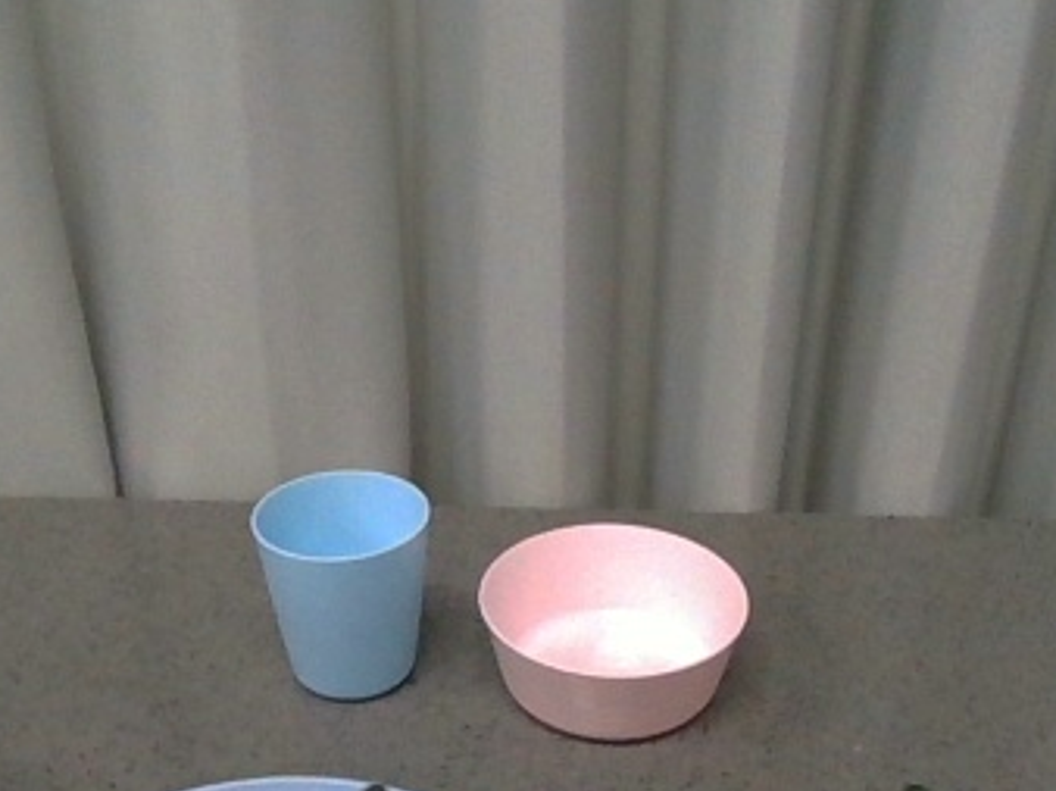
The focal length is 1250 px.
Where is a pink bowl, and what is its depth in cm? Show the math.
Position in the image: (617, 617)
Endpoints: (492, 631), (742, 631)
Apparent size = 742 - 492 = 250 px
Physical size: about 11.4 cm
Distance = focal length * physical size / apparent size = 1250 * 11.4 / 250 = 57.0 cm
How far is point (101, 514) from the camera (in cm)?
71.2
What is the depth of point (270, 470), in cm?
72.0
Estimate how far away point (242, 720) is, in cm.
55.4
